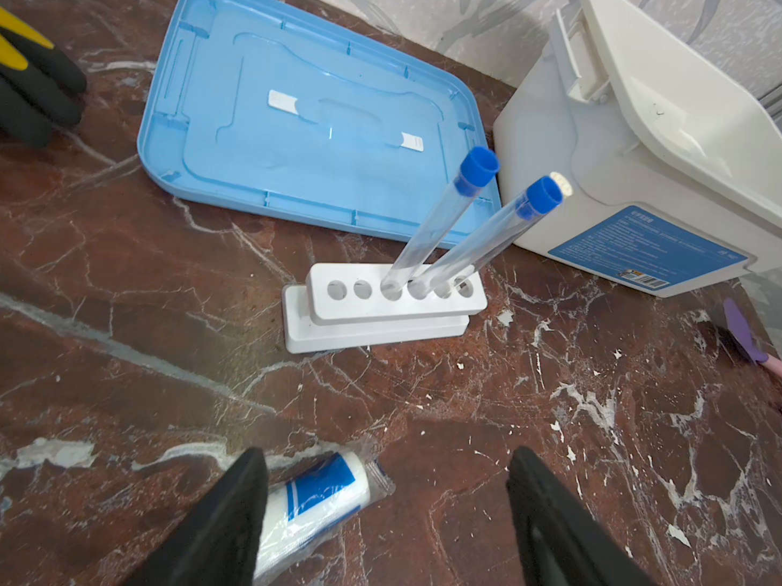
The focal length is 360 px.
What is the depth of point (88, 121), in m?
0.263
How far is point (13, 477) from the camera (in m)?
0.176
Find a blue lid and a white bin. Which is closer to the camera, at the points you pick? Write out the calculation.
Blue lid: pixel (299, 122), depth ≈ 34.2 cm
White bin: pixel (699, 202), depth ≈ 30.7 cm
Comparison: 30.7 < 34.2
Answer: white bin
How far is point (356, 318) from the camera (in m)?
0.239
